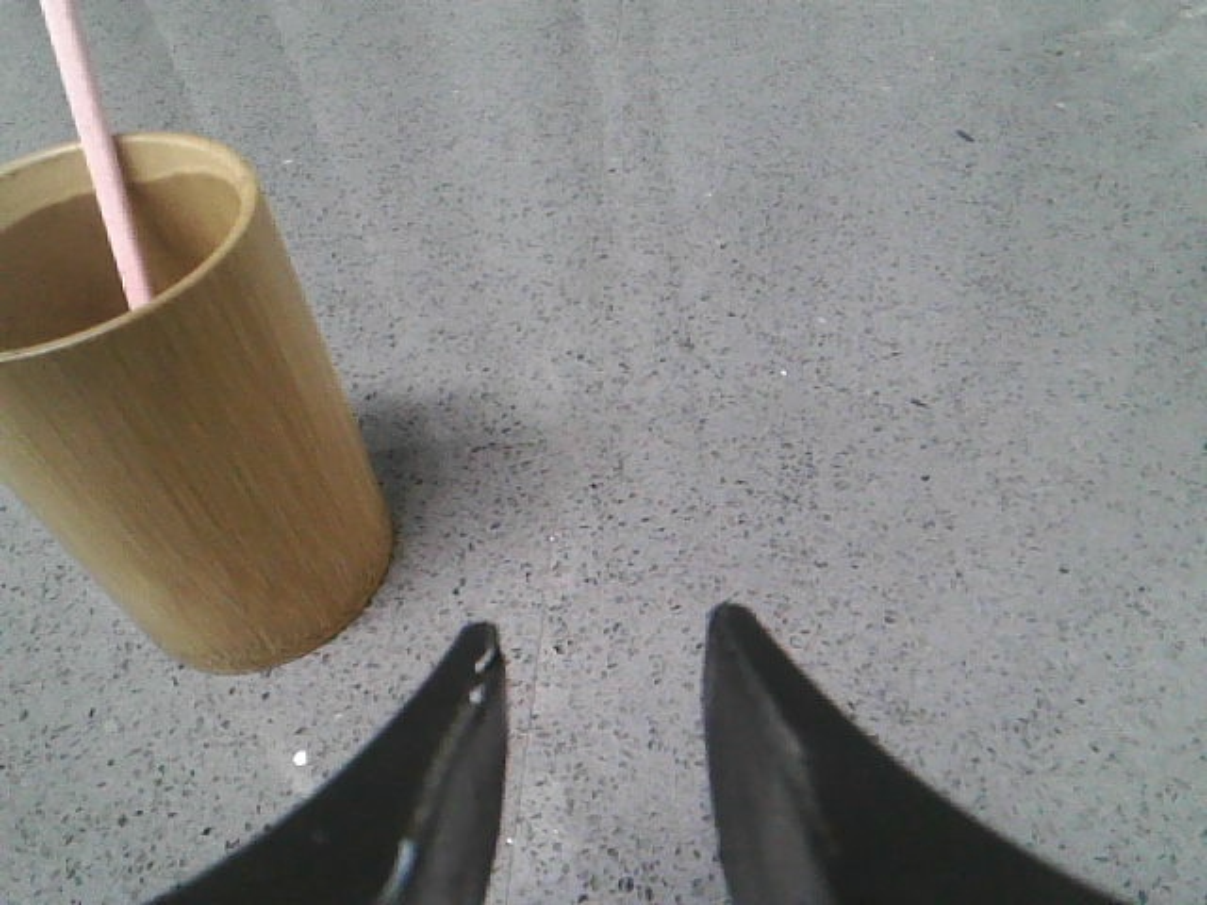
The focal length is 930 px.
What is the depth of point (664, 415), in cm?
32.8
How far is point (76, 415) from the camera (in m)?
0.189
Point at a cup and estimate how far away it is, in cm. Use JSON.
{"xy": [181, 442], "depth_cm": 20.4}
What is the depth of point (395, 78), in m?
0.504
